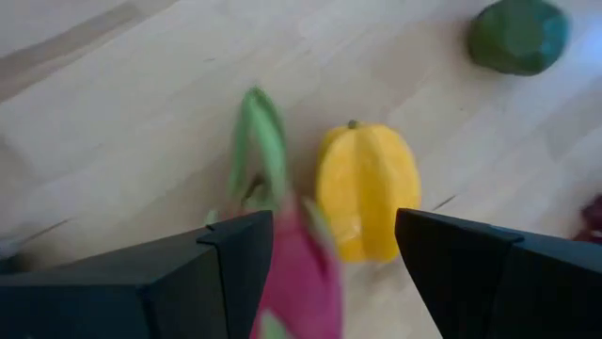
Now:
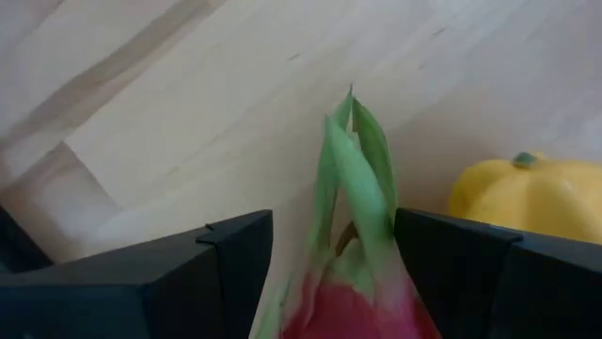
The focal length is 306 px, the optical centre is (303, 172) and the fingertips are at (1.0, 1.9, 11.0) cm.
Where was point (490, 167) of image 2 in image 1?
[337, 130]
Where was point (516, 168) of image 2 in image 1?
[349, 128]
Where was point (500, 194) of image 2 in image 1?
[341, 144]
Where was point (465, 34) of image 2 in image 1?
[322, 55]
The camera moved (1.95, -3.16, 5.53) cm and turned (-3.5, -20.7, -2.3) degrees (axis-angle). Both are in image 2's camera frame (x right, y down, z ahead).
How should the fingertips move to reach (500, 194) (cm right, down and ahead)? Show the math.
Match in image 1: (341, 144)
Lens distortion: small
With the camera's turn undone = (341, 144) rotated by (3.5, 20.7, 2.3) degrees = (467, 124)
Parallax in y = 124 − 194 = -70 px
Pixels from centre = 124 − 172 = -48 px
Depth = (focal length × move down − pixels from centre × move ahead) ÷ parallax = (306 × (-3.16) − (-48) × 5.53) ÷ (-70) = (-966.96 − (-265.44)) ÷ (-70) = -701.52 ÷ (-70) = 10.0 cm
Right of the camera = (x − centre x) × depth ÷ focal length = (500 − 303) × 10.0 ÷ 306 = 6.4 cm
Down from the camera = (y − centre y) × depth ÷ focal length = (194 − 172) × 10.0 ÷ 306 = 0.7 cm
From the fingertips = (right, down, depth) − fingertips = (6.4, 0.7, 10.0) − (1.0, 1.9, 11.0) = (5.4, -1.2, -1.0) cm
If I closed now, would that point be between the fingertips? no
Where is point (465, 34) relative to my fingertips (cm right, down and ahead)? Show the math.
Match in image 1: (322, 55)
Lens distortion: small, but there's too little parallax to triangulate reliably
Depth by eye ≈ 13.3 cm
Right of the camera = (x − centre x) × depth ÷ focal length = (465 − 303) × 13.3 ÷ 306 = 7.0 cm
Down from the camera = (y − centre y) × depth ÷ focal length = (34 − 172) × 13.3 ÷ 306 = -6.0 cm
From the fingertips = (right, down, depth) − fingertips = (7.0, -6.0, 13.3) − (1.0, 1.9, 11.0) = (6.0, -7.9, 2.3) cm
If I closed now, would that point be between the fingertips? no
